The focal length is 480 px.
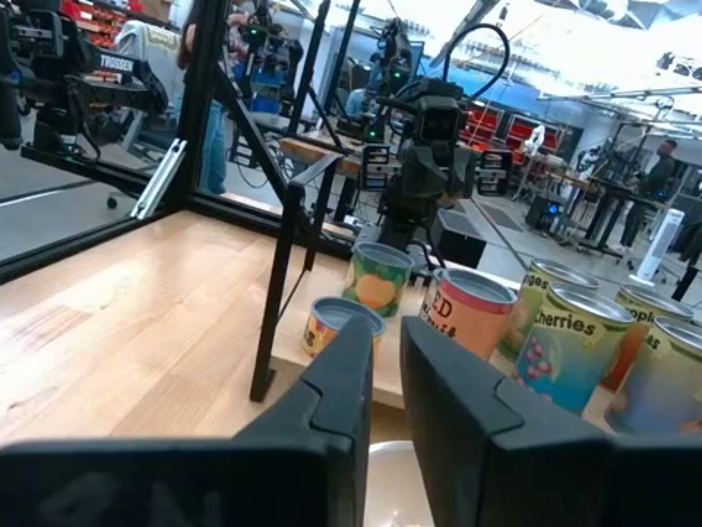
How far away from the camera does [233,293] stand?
54.5 cm

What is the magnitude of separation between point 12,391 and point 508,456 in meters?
0.359

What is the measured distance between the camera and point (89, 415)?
315mm

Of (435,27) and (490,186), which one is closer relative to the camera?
(490,186)

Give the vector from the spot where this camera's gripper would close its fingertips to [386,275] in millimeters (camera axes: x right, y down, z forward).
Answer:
(26, -6, 369)

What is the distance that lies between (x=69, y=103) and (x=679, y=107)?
4.923 m

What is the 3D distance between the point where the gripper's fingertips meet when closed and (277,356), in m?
0.277

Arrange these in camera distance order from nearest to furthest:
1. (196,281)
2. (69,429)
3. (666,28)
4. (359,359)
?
1. (359,359)
2. (69,429)
3. (196,281)
4. (666,28)

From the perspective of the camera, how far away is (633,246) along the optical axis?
432.6 centimetres

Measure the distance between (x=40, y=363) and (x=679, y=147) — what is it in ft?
16.725

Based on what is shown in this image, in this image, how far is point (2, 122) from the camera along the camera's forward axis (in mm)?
653

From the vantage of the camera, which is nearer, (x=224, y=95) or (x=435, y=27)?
(x=224, y=95)

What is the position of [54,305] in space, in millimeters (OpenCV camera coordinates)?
(-263, 37, 419)

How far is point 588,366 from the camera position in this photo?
1.275ft

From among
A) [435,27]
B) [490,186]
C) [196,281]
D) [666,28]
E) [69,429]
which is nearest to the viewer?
[69,429]

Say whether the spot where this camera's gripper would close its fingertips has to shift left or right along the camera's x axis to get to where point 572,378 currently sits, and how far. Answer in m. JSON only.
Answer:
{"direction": "right", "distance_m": 0.172}

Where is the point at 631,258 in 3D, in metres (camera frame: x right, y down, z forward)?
(2.463, -0.045, 4.216)

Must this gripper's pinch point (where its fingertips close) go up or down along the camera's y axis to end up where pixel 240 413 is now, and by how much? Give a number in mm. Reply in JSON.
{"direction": "down", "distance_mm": 95}

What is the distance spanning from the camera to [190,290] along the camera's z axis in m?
0.522

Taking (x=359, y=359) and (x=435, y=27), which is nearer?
(x=359, y=359)

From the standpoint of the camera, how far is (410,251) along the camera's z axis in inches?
31.29

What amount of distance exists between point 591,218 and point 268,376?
4743 millimetres

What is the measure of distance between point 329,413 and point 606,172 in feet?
16.546

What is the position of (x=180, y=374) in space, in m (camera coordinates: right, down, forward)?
(-0.137, 0.089, 0.382)

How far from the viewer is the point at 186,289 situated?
20.41 inches

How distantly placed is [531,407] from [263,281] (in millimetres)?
551

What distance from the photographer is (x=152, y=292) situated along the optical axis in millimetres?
493
